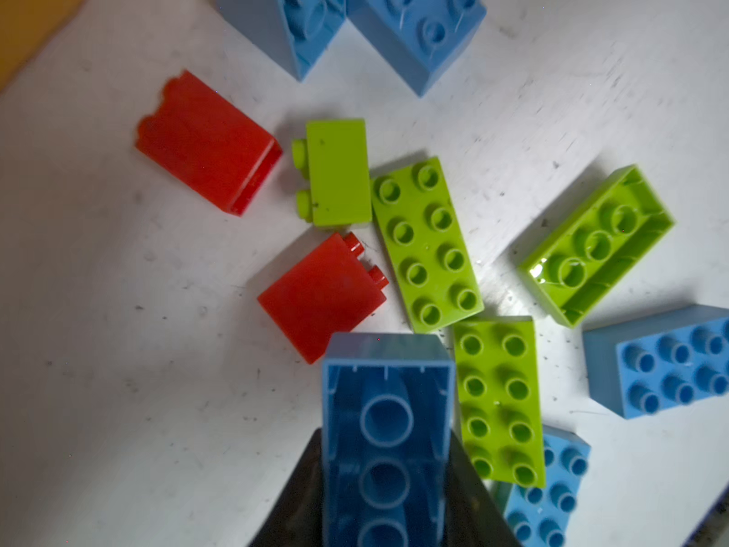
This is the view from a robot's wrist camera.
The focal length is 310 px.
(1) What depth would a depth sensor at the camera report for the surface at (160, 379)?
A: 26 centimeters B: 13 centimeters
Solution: B
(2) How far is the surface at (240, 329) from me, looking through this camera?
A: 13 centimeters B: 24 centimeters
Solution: A
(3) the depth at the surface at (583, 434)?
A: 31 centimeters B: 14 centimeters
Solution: B
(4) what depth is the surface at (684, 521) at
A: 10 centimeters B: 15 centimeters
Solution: B
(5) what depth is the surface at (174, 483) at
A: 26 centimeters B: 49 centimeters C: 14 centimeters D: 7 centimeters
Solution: C
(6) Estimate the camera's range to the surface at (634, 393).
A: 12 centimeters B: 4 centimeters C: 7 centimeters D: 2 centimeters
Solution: A
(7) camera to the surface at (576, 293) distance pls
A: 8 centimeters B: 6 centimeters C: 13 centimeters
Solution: C
